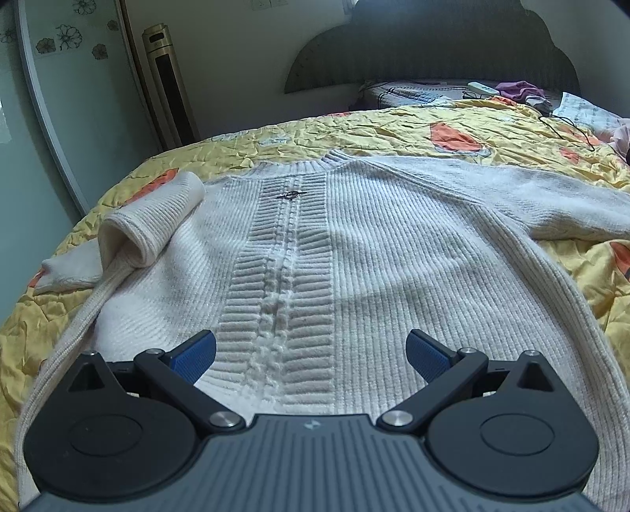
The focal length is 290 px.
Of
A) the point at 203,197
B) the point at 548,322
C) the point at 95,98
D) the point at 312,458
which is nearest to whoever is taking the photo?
the point at 312,458

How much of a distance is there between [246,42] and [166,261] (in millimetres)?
1385

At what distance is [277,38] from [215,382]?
1.529 metres

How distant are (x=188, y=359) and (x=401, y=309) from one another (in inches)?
5.73

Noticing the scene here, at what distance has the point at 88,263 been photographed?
0.320m

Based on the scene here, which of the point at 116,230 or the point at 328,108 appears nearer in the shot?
the point at 116,230

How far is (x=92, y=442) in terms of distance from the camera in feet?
0.134

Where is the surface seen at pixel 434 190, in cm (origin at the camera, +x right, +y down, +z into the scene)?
(14.0, -8.2, 31.0)

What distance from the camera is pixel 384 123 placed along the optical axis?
587mm

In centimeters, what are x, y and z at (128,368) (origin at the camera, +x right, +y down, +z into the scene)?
(-6.2, 3.6, 8.1)

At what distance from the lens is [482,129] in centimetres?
50.1

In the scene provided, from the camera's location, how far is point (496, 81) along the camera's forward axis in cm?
125.5

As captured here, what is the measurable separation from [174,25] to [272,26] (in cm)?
51.4

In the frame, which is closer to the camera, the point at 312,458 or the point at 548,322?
the point at 312,458

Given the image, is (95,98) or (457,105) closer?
(457,105)

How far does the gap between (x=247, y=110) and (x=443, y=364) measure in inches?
60.73

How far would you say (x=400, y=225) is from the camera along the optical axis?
27.5cm

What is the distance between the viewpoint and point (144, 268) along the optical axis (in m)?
0.286

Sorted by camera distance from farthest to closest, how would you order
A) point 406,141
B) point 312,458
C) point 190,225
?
1. point 406,141
2. point 190,225
3. point 312,458

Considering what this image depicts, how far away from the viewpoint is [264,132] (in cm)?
67.5

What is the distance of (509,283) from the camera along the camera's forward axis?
0.640 feet

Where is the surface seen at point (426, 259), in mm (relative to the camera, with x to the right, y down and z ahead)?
(96, -2, 235)

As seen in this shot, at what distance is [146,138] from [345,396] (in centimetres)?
158.7
